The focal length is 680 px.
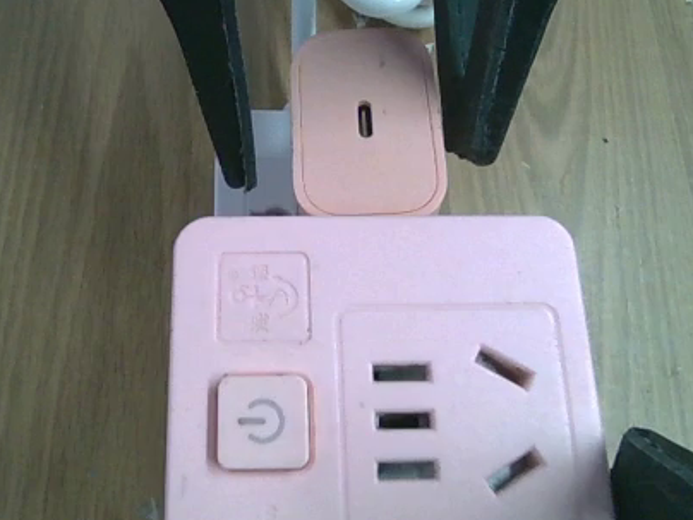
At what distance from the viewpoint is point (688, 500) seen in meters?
0.080

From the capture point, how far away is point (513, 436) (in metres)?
0.092

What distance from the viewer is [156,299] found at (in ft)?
0.599

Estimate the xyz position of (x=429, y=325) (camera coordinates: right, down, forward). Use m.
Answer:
(0.011, 0.009, 0.095)

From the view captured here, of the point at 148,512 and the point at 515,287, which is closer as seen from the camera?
the point at 515,287

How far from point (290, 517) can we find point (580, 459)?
3.9 cm

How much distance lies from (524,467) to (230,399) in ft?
0.132

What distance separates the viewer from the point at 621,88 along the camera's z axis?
22.7 cm

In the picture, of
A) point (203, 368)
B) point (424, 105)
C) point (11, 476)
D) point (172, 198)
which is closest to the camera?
point (203, 368)

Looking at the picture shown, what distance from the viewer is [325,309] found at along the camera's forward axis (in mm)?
94

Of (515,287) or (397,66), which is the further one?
(397,66)

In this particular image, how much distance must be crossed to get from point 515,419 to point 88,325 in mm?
125

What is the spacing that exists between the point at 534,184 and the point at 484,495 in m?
0.138

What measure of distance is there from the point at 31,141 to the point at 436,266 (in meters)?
0.146

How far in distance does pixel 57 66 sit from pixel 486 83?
0.144 meters

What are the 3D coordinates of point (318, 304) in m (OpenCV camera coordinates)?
(-0.004, 0.006, 0.094)

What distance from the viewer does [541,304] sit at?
9.8 centimetres

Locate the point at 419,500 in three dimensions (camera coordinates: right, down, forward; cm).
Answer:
(0.9, 3.1, 8.9)

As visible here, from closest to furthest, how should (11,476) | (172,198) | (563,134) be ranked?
(11,476), (172,198), (563,134)

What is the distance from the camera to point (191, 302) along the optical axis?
0.092 meters

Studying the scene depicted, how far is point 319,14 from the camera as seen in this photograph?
22.0 cm

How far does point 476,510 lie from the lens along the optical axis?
0.292 feet

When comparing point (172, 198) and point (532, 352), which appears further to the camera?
point (172, 198)
